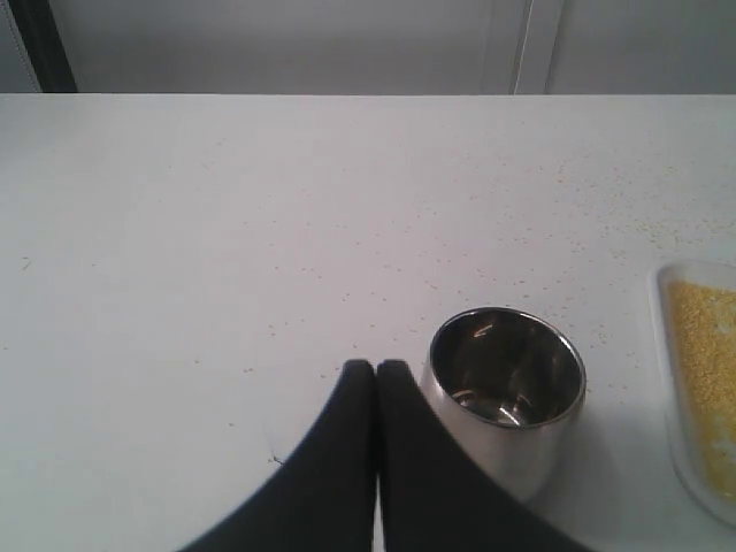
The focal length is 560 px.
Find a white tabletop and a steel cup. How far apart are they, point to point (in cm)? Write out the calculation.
White tabletop: pixel (231, 230), depth ≈ 44.0 cm
Steel cup: pixel (506, 381), depth ≈ 28.9 cm
Offset across the image ≈ 19.4 cm
Depth offset = 44.0 - 28.9 = 15.1 cm
Distance = √(offset across the image² + depth offset²) = √(19.4² + 15.1²) = 24.6 cm
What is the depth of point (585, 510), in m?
0.268
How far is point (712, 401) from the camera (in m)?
0.315
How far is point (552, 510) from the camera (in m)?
0.267
